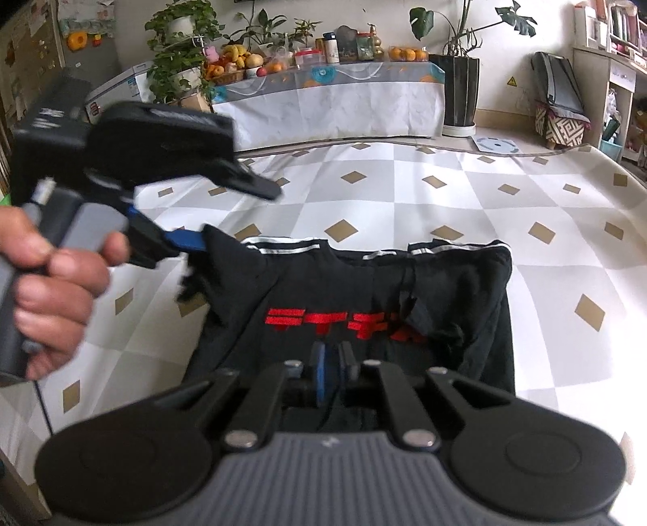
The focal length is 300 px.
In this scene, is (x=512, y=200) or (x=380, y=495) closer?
(x=380, y=495)

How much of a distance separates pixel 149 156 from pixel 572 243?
1.793 feet

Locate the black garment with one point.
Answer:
(364, 308)

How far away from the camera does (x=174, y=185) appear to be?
2.408 ft

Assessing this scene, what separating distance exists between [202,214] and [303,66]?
1221 millimetres

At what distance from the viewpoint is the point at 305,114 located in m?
1.40

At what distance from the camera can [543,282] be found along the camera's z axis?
1.041 ft

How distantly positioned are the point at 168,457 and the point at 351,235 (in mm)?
445

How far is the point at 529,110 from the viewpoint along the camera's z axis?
55.14 inches

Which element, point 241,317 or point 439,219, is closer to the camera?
point 241,317

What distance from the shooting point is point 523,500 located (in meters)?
0.03

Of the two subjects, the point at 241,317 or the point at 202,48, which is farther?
the point at 202,48

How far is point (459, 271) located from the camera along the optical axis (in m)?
0.33

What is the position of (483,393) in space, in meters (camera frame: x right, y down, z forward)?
(0.042, 0.031, 0.071)

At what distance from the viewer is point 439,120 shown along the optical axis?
4.399 feet

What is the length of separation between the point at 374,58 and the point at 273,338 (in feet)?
5.37

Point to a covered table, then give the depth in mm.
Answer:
[332, 102], 1342 mm

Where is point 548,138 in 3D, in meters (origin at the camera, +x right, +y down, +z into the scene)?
(1.252, -0.810, 1.246)

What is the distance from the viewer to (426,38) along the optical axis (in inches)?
48.38
